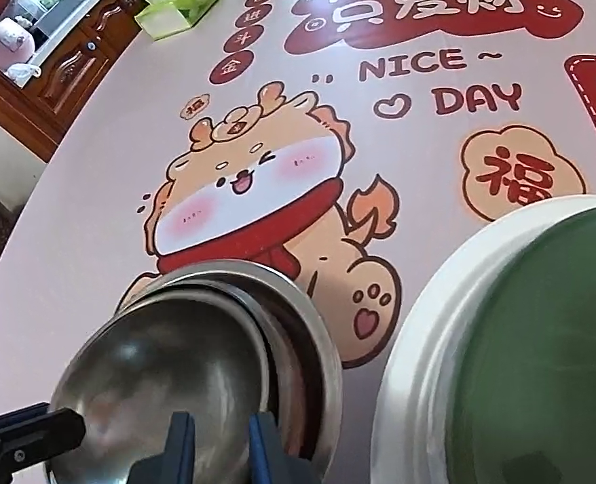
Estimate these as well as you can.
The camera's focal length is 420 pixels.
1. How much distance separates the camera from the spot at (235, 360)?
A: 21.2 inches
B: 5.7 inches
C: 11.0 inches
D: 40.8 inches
B
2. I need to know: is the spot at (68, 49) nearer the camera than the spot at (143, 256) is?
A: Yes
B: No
B
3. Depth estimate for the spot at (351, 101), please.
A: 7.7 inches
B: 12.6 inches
B
